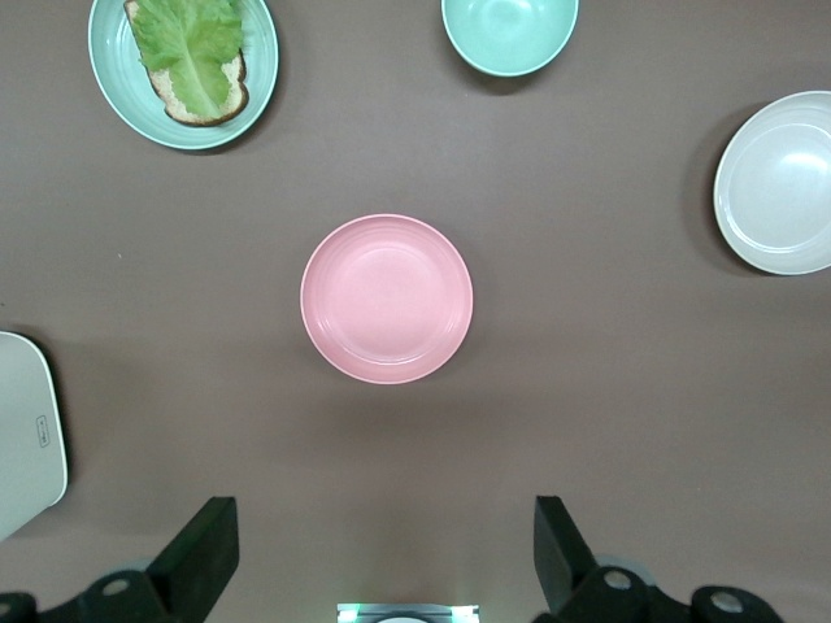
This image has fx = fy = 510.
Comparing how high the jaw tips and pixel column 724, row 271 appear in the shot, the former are lower.
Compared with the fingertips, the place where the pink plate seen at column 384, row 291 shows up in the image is higher.
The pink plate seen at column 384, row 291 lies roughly 0.443 meters from the fingertips.
